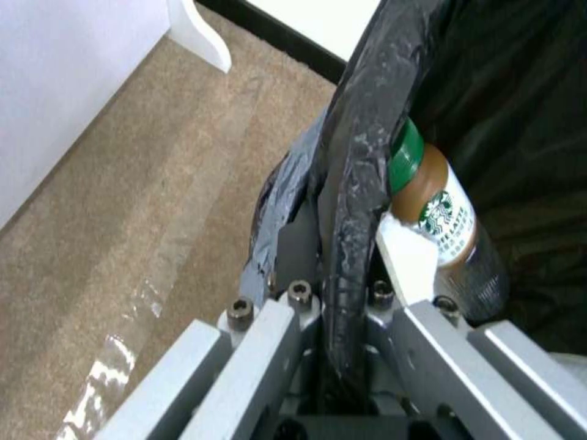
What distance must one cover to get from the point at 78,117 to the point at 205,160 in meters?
0.213

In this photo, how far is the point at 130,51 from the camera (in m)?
0.564

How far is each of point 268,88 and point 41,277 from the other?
0.472m

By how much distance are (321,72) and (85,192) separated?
50.8cm

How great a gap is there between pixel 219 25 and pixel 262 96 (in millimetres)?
186

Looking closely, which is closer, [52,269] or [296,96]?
[52,269]

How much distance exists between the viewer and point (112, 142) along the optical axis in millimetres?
530

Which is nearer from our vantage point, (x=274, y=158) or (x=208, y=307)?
(x=208, y=307)

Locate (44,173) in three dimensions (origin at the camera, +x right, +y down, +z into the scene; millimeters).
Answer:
(-397, -55, 472)

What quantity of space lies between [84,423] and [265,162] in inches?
16.00

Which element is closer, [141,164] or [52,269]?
[52,269]

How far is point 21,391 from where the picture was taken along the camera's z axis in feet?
1.259

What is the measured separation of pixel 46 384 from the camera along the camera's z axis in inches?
15.39

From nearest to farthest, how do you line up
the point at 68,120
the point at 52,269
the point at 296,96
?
the point at 52,269
the point at 68,120
the point at 296,96

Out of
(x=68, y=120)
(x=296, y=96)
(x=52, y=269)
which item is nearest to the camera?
(x=52, y=269)

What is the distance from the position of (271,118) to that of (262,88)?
65 mm

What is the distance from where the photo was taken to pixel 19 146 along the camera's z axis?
1.375 ft

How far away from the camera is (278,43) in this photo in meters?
0.690

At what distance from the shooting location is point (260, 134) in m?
0.600

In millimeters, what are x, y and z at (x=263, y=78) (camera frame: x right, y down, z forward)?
(-65, -233, 657)

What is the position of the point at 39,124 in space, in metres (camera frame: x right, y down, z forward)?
(-0.375, -0.106, 0.438)

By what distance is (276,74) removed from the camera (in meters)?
0.669

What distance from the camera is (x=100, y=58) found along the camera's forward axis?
50.6 centimetres
